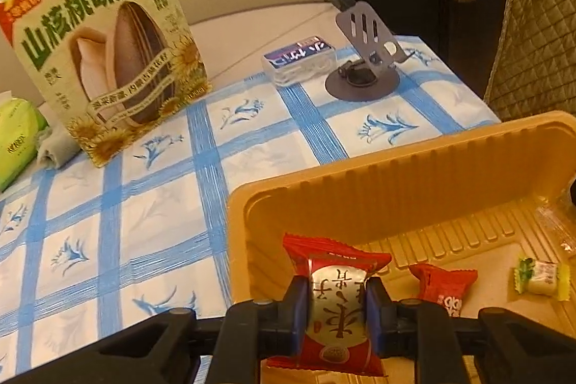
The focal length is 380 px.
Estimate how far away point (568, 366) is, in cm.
6.0
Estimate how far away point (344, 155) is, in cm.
36.1
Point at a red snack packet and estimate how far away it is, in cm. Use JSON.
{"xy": [338, 277], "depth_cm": 14.7}
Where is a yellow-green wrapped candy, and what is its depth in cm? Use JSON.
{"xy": [542, 277], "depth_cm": 23.6}
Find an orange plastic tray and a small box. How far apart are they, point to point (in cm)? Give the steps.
Orange plastic tray: at (399, 186), depth ≈ 26.7 cm
Small box: at (296, 61), depth ≈ 43.8 cm
Gap in the image plane ≈ 18.0 cm
Depth gap = 43.8 - 26.7 = 17.1 cm
Total distance = sqrt(gap in the image plane^2 + depth gap^2) = sqrt(18.0^2 + 17.1^2) = 24.8 cm
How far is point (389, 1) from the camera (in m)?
0.81
